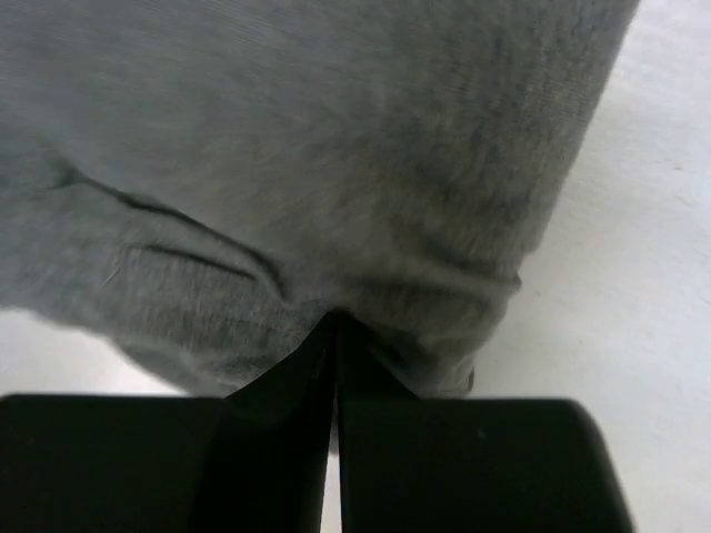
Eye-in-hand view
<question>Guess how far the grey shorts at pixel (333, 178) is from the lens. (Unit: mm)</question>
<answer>133 millimetres.</answer>
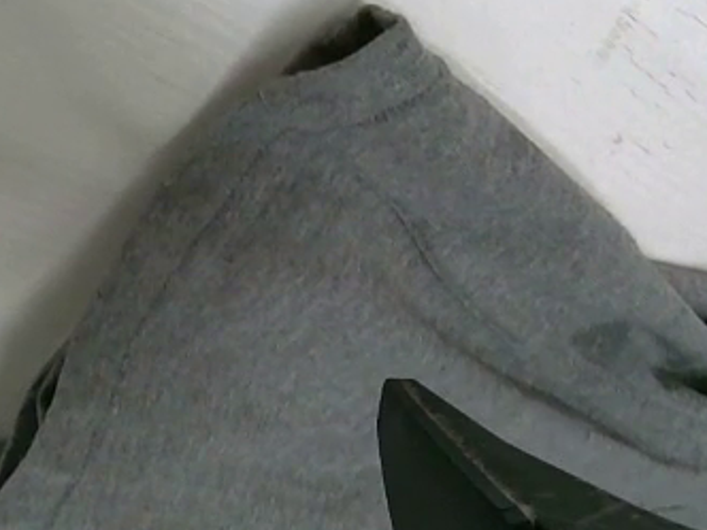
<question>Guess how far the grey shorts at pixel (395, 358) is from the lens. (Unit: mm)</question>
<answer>244 millimetres.</answer>
